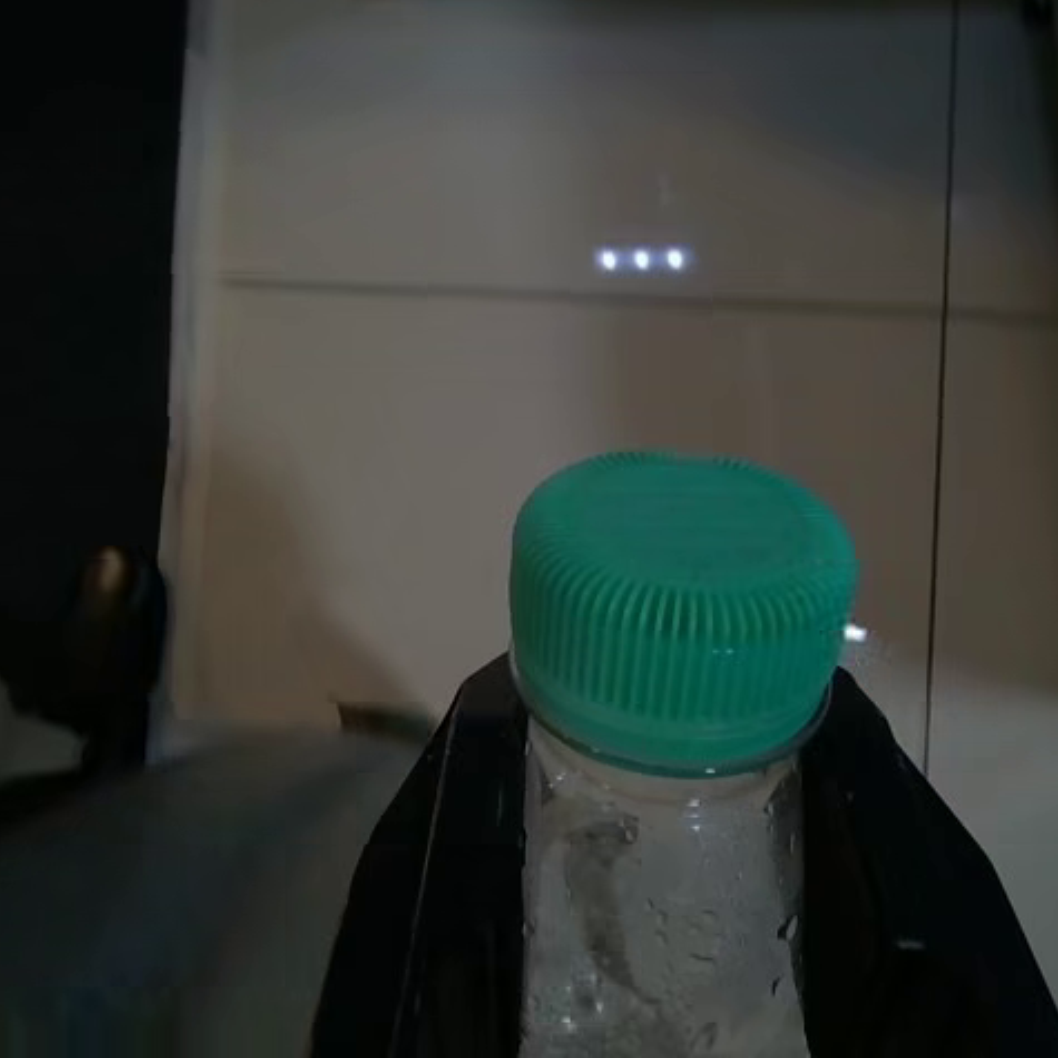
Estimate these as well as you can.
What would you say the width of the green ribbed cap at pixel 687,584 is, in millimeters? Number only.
27
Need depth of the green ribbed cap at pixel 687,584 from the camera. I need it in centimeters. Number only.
6.6
